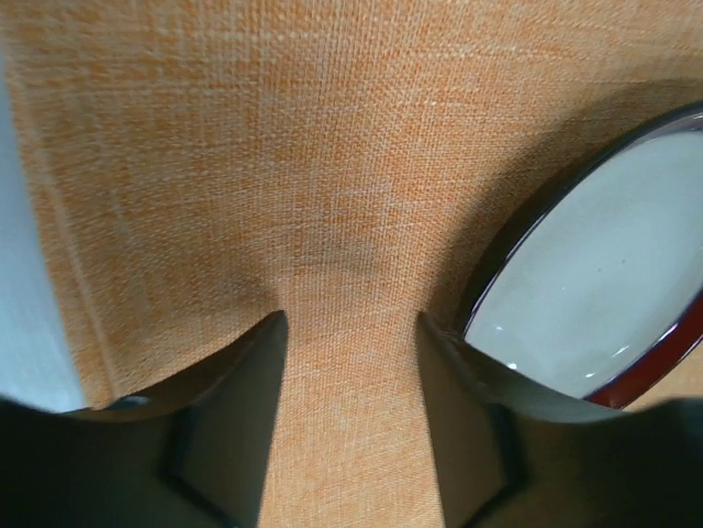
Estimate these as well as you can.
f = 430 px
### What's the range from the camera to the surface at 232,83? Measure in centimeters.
10.0cm

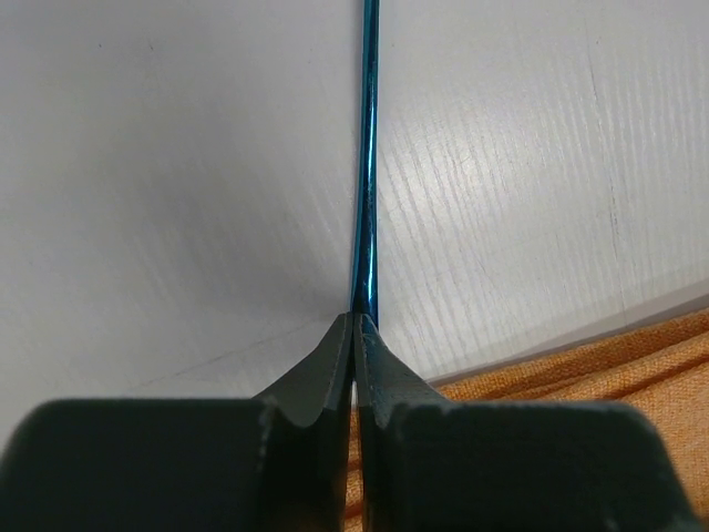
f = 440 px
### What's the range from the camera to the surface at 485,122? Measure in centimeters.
13.7cm

